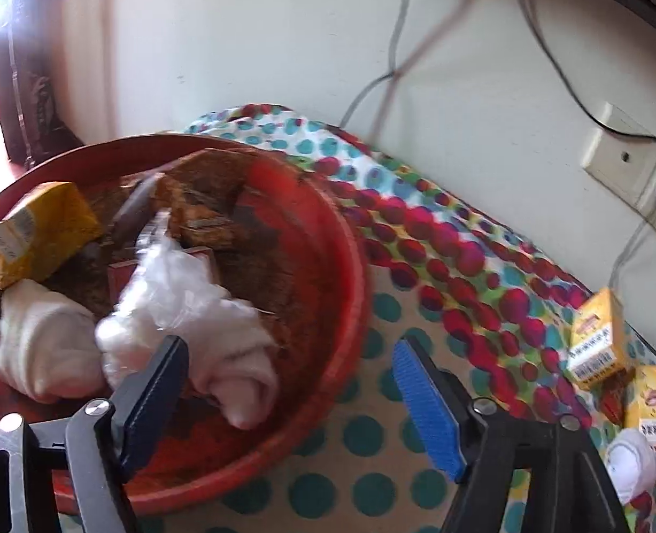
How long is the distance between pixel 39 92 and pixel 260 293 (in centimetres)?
226.9

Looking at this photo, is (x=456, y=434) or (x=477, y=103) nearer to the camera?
(x=456, y=434)

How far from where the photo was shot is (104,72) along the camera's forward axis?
0.80 m

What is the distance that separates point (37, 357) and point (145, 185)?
0.404 ft

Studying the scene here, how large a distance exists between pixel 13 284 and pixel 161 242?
10.5 centimetres

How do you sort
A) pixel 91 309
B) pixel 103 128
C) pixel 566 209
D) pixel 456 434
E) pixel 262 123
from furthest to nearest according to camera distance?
pixel 103 128
pixel 262 123
pixel 566 209
pixel 91 309
pixel 456 434

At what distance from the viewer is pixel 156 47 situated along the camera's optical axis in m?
0.58

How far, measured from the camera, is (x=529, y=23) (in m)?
0.23

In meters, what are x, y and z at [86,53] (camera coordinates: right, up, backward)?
(-0.922, 0.840, -0.826)

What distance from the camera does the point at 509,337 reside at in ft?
0.78

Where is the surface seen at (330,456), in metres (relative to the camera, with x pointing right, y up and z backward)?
(0.004, -0.100, -0.153)

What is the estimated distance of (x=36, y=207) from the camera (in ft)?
0.47

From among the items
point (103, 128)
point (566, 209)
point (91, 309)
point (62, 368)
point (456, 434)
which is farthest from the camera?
point (103, 128)

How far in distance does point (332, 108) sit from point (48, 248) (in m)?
0.40

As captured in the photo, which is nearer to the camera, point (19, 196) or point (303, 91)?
point (19, 196)

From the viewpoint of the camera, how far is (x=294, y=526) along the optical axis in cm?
12.2

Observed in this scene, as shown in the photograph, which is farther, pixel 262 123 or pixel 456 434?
pixel 262 123

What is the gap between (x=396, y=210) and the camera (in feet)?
1.05

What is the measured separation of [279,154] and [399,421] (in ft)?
1.02

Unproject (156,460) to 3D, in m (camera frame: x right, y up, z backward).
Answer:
(-0.082, -0.098, -0.127)

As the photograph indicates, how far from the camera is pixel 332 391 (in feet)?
0.46

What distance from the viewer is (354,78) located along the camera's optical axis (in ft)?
1.28

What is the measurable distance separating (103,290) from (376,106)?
1.240 ft
